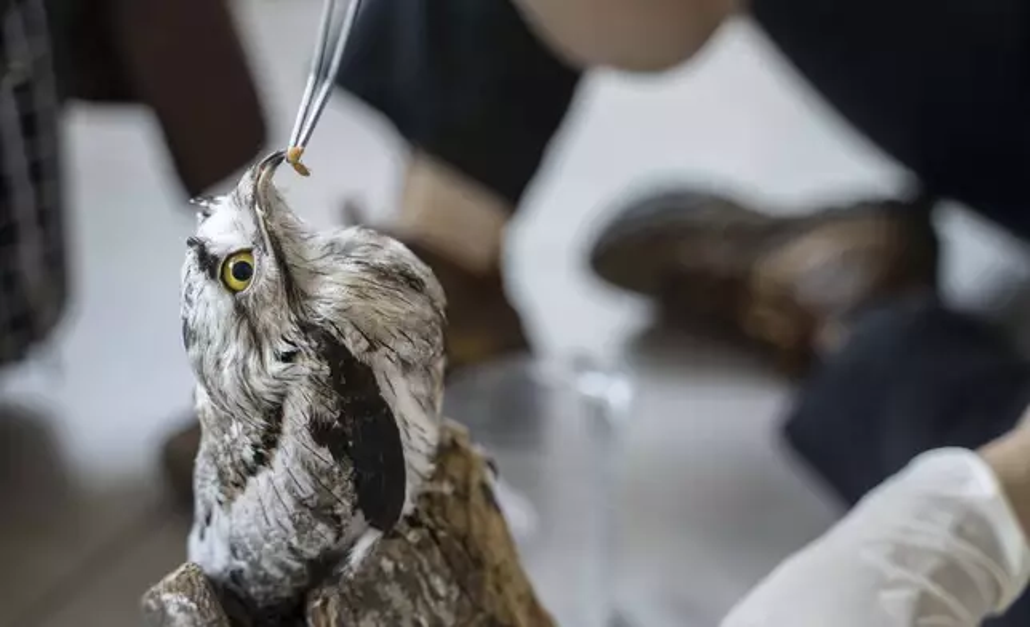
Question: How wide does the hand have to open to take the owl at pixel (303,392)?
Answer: 11.2 centimeters

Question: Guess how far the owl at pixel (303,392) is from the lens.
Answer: 96.5 centimeters

